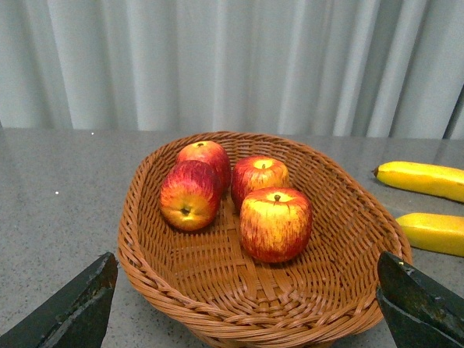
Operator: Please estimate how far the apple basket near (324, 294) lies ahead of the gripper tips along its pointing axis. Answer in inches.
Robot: 4.1 inches
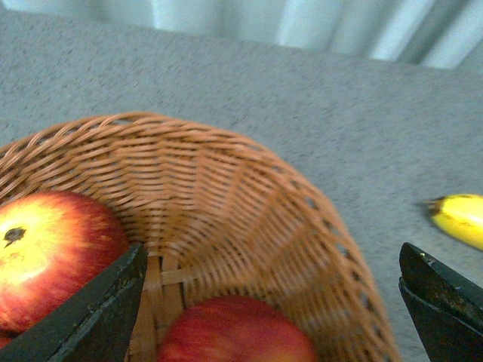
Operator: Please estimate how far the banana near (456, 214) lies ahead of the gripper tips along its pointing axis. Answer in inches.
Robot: 4.3 inches
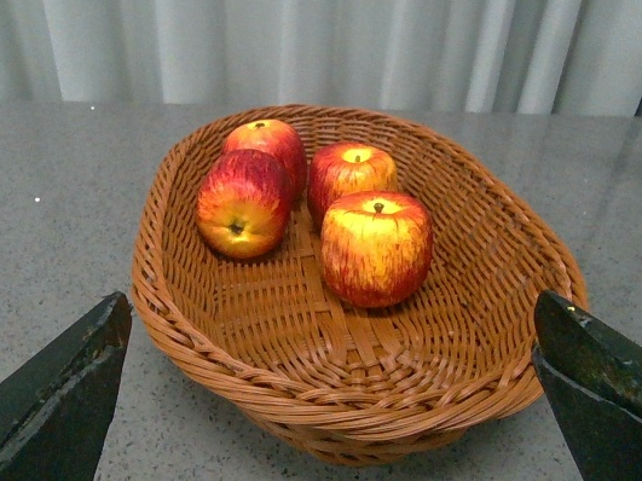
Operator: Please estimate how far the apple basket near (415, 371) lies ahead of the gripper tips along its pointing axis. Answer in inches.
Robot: 3.7 inches
